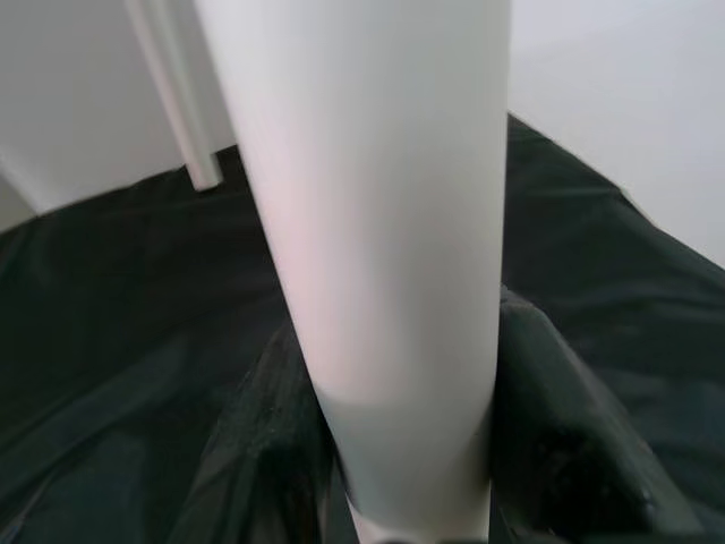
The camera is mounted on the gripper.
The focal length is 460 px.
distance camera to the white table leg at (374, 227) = 0.05 m.
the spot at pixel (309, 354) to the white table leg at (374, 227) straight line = 0.02 m.
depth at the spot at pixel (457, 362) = 0.06 m.
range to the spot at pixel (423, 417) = 0.06 m.
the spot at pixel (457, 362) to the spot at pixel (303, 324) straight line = 0.02 m.
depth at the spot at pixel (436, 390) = 0.06 m.
